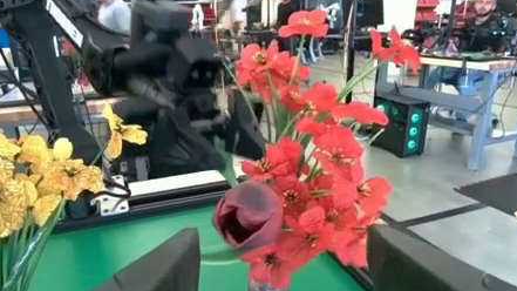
Looking at the picture, what's the actual width of the maroon bud at (246,215)?
Around 1.4 in

